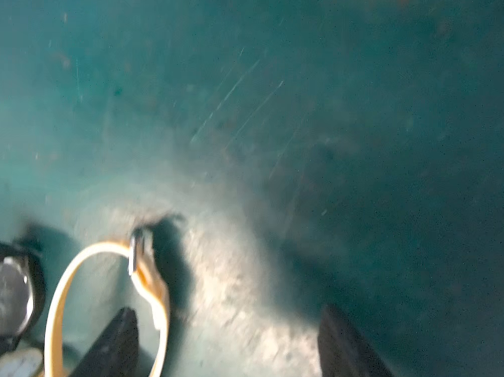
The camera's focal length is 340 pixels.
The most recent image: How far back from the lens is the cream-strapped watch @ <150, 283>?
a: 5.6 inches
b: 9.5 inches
a: 5.6 inches

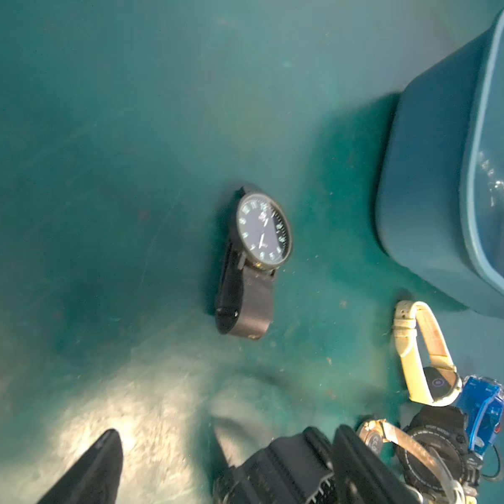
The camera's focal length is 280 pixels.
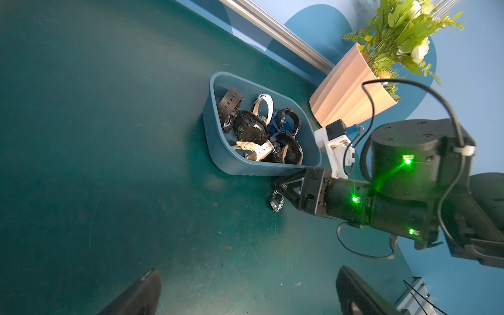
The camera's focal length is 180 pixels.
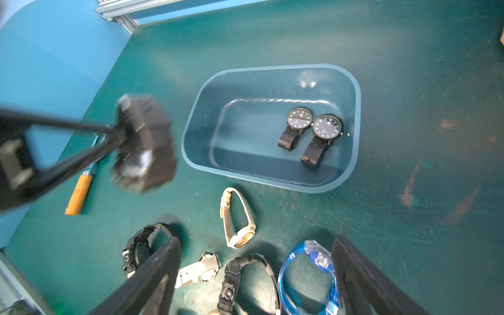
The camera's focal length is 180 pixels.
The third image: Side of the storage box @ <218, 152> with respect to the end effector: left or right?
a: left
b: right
a: left

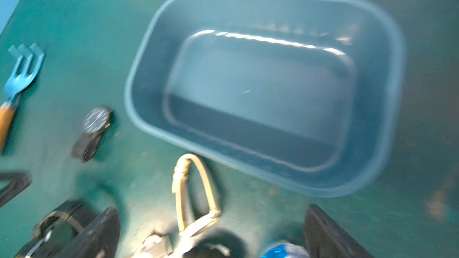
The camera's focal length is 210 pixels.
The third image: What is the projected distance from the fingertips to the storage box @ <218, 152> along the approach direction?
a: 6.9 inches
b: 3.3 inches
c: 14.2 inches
a: 6.9 inches

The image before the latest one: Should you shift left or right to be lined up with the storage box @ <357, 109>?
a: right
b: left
a: right

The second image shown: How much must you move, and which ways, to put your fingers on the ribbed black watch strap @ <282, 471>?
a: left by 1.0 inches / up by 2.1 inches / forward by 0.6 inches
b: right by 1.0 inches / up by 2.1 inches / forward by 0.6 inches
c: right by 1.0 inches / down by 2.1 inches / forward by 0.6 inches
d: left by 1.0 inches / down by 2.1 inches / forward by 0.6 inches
c: right by 1.0 inches / down by 2.1 inches / forward by 0.6 inches

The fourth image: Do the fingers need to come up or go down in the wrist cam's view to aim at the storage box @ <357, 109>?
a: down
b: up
b: up

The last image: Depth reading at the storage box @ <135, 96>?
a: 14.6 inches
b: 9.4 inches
b: 9.4 inches

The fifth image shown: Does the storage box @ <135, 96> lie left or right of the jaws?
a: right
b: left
b: left

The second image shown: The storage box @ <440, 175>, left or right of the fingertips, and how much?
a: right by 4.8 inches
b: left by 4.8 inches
a: right by 4.8 inches

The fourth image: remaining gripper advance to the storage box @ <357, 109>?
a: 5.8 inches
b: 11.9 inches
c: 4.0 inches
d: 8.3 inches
a: 5.8 inches

